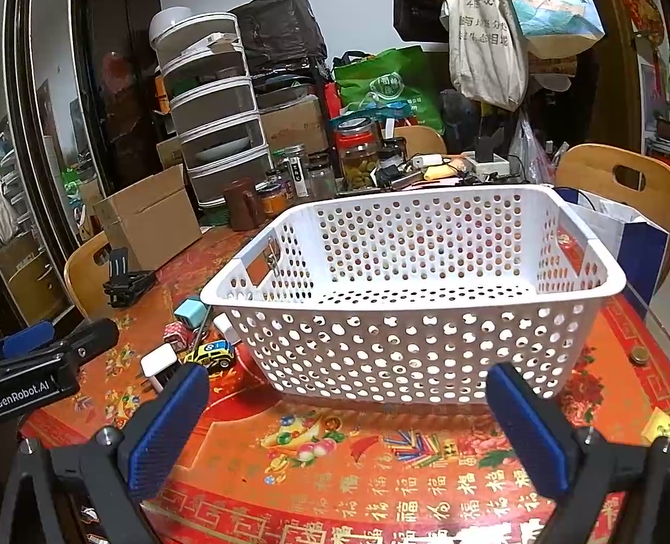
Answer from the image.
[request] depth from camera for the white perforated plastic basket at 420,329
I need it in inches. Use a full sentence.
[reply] From the look of it, the white perforated plastic basket at 420,329 is 7.4in from the camera.
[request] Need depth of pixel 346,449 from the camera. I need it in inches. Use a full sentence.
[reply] Seen from the camera, pixel 346,449 lies at a depth of 9.6in.
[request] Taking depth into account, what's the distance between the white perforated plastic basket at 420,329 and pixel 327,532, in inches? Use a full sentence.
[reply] The distance separating the white perforated plastic basket at 420,329 and pixel 327,532 is roughly 6.4in.
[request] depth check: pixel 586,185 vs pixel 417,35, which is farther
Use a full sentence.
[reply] Looking at pixel 586,185 and pixel 417,35, the one further back is pixel 417,35.
